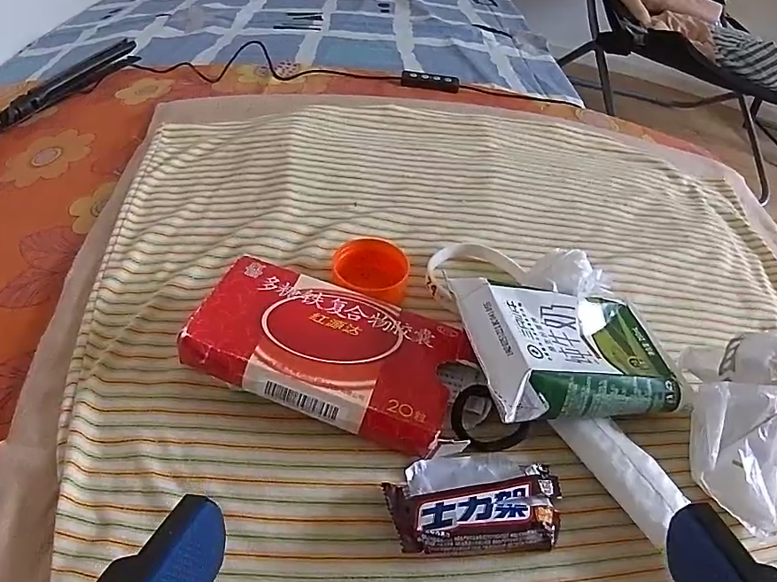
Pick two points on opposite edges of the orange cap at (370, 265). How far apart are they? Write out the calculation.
Actual size ≈ 4.9 cm
Edge pixels: (334, 253), (408, 279)
Size in the image = √((408 − 334)² + (279 − 253)²) = 78 px
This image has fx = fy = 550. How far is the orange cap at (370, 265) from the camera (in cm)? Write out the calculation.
Distance = focal length × actual size / size in the image = 550 × 4.9 / 78 = 34.6 cm
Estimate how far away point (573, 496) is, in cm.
27.1
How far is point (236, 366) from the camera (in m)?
0.244
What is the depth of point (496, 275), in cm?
36.7
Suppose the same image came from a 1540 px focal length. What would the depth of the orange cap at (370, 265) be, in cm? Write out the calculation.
Distance = focal length × actual size / size in the image = 1540 × 4.9 / 78 = 96.7 cm
